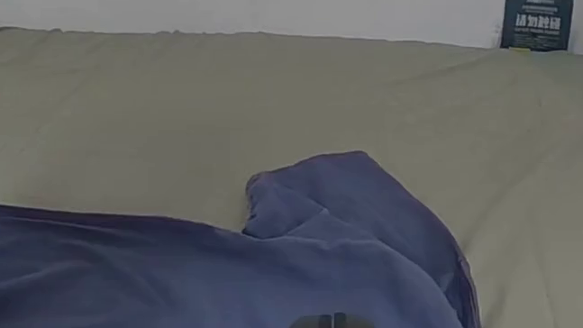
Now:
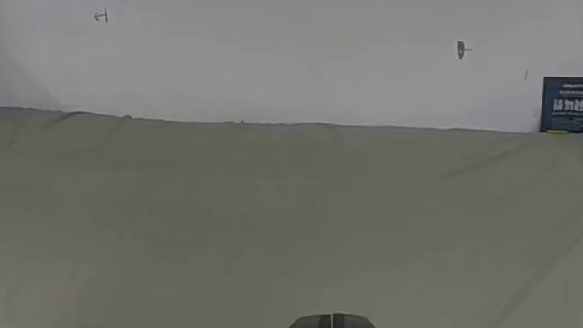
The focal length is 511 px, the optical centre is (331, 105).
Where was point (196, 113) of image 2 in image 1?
[131, 25]
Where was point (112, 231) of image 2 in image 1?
[16, 145]
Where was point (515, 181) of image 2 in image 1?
[473, 94]
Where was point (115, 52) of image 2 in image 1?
out of view
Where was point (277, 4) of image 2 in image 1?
out of view
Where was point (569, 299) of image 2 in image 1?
[535, 225]
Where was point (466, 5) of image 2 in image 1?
out of view
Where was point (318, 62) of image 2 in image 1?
out of view
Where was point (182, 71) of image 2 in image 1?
out of view
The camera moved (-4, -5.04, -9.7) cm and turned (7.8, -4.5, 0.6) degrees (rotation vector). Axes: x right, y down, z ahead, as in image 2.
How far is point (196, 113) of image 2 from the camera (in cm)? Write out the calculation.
Same point in image 1: (131, 25)
Lens distortion: too large to triangulate
Depth by eye: about 140.3 cm
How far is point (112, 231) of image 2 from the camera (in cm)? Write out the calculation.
Same point in image 1: (16, 145)
Lens distortion: too large to triangulate
Depth by eye: about 71.7 cm
